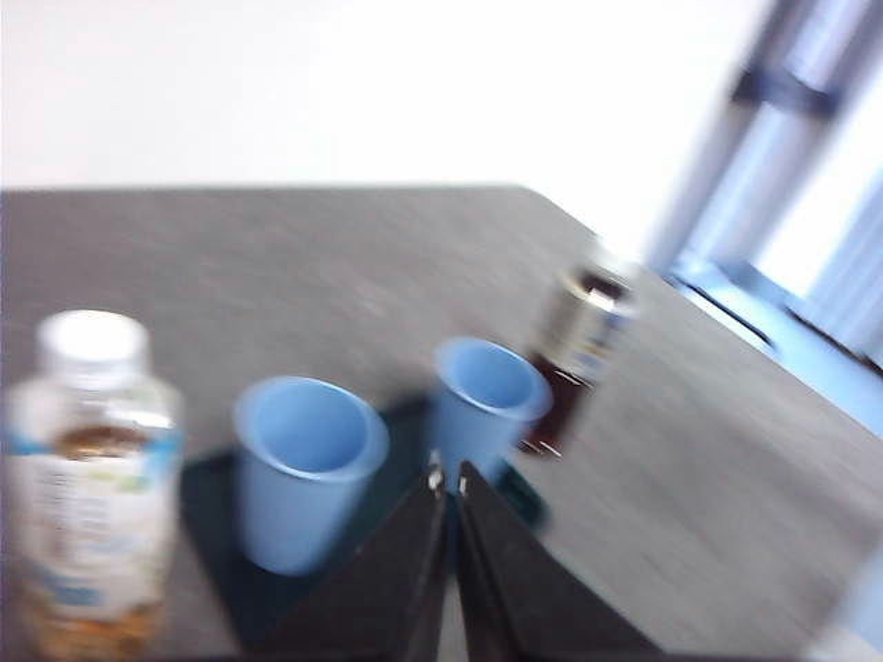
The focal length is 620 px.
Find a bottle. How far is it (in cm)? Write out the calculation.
Pixel: (593, 306)
Endpoints: (540, 334), (608, 366)
Span in pixels = sqrt((608 - 540)**2 + (366 - 334)**2) = 75 px
True span ~ 6.6 cm
Depth = focal length * true span / span in pixels = 620 * 6.6 / 75 = 54.6 cm
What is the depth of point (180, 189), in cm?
77.9
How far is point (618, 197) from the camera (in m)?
1.505
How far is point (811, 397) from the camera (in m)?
0.879
